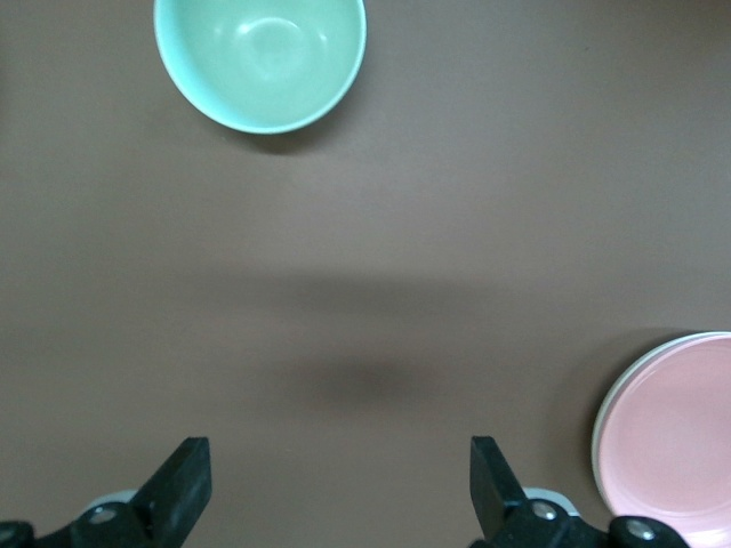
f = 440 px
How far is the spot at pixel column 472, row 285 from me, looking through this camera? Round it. 37 cm
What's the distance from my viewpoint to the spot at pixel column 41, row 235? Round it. 35 cm
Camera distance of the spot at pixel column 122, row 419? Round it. 38 cm
